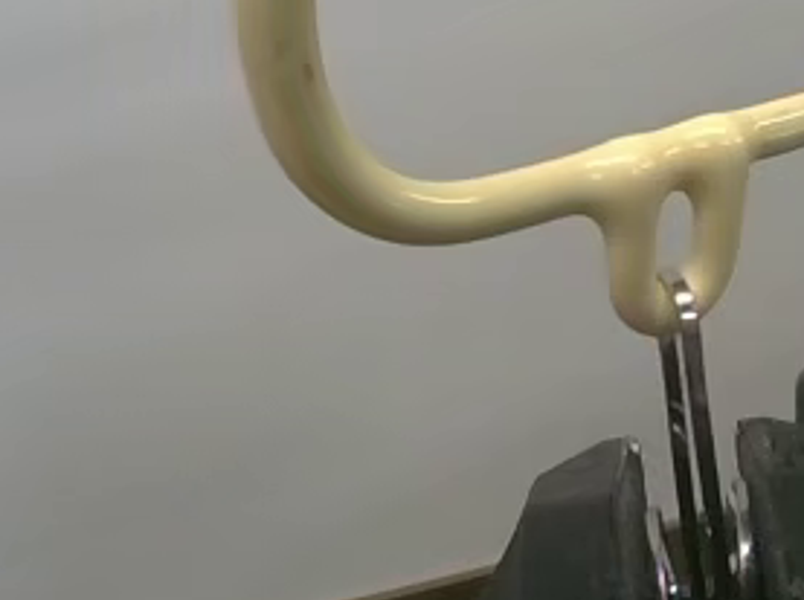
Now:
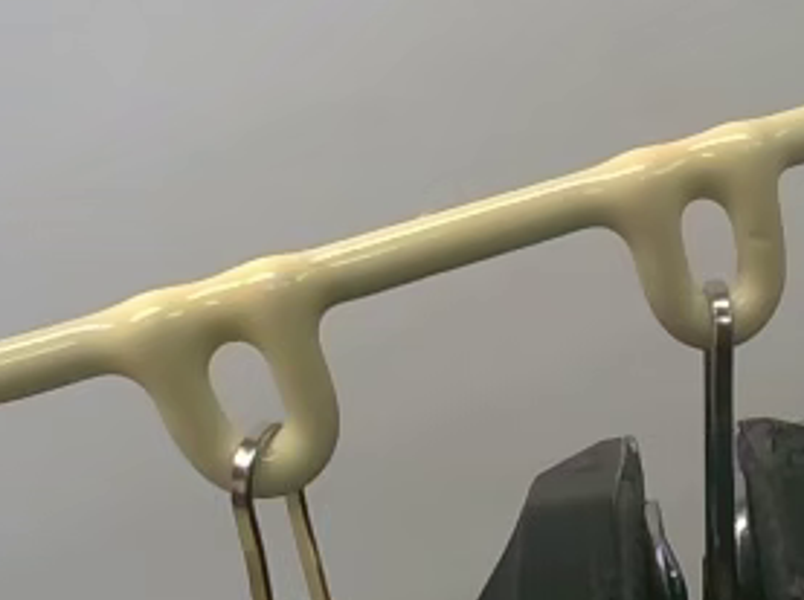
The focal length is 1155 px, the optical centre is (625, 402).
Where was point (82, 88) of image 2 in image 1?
out of view
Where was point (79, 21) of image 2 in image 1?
out of view
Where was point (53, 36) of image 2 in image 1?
out of view
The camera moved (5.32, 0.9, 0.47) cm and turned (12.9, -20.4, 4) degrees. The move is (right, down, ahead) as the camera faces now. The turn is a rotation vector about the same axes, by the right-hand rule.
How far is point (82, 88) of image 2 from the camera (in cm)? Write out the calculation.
In image 1: out of view, so can't triangulate
Depth by eye ≈ 72.0 cm
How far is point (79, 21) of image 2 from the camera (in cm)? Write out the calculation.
In image 1: out of view, so can't triangulate
Depth by eye ≈ 70.7 cm
